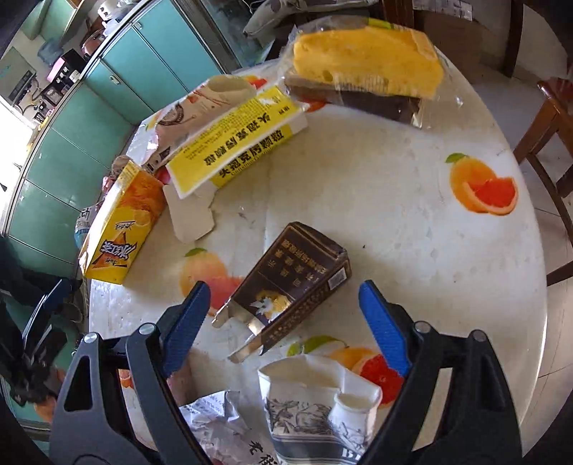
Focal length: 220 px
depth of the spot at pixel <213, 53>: 531mm
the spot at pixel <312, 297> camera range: 120mm
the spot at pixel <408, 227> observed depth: 131mm
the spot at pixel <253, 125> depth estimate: 146mm
